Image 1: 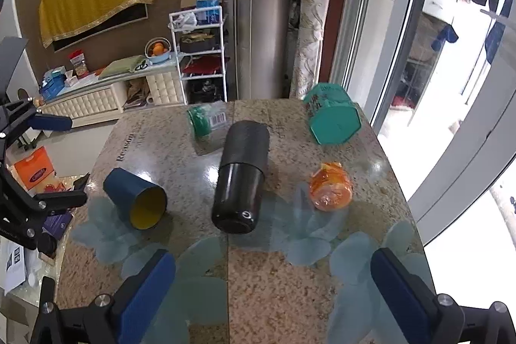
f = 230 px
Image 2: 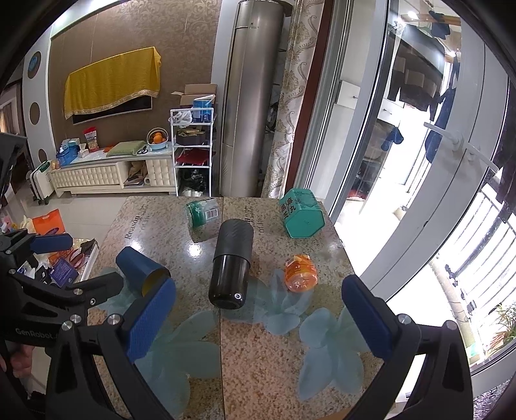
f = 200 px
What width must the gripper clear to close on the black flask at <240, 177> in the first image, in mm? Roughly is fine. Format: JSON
{"result_mm": 68}
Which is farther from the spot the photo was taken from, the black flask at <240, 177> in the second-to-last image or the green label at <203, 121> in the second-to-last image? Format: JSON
{"result": "green label"}
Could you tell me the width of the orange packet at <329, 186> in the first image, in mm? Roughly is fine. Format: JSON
{"result_mm": 65}
